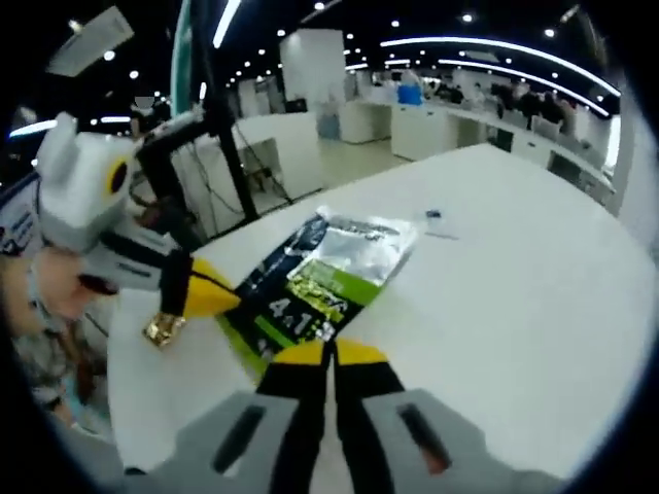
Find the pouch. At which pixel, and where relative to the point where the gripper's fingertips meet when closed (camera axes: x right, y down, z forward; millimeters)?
[324, 268], offset (-16, -39, 27)

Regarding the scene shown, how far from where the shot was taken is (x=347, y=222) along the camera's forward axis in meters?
0.176

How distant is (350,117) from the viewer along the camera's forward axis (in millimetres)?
3030

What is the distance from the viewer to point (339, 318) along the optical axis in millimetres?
127

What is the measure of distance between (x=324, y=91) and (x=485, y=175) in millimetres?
4225

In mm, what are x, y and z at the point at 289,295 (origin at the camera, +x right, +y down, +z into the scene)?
(-30, 37, 151)

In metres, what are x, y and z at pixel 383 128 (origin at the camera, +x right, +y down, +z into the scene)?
(0.896, -2.005, 3.231)

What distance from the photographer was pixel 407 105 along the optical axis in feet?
6.900

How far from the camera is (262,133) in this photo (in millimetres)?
1564

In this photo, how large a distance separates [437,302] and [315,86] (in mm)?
4526

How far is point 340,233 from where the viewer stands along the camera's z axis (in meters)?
0.169

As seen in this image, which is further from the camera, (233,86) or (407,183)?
(233,86)

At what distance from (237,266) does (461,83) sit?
15.481 feet

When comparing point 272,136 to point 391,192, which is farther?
point 272,136

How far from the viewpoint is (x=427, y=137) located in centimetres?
213.3

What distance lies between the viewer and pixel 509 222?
24.6 centimetres

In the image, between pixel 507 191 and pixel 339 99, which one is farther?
pixel 339 99

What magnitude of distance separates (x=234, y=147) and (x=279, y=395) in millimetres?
579
